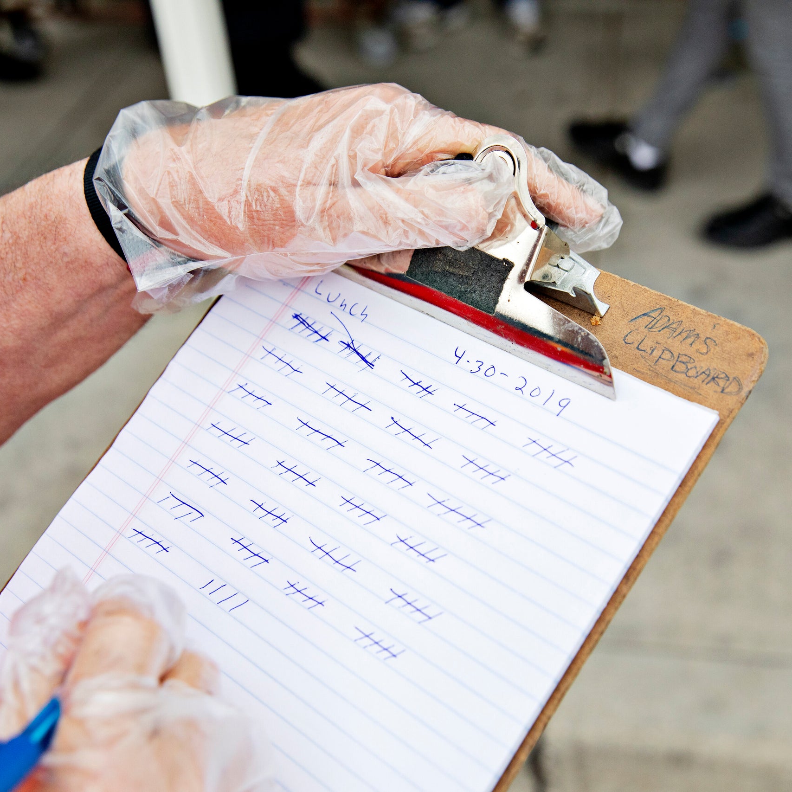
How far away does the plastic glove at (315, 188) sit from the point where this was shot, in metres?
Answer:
about 0.406 m
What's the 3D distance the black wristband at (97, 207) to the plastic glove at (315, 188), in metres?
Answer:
about 0.103 m
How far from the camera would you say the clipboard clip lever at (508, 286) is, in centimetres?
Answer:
about 38.2 cm
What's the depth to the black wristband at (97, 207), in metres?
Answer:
about 0.432 m
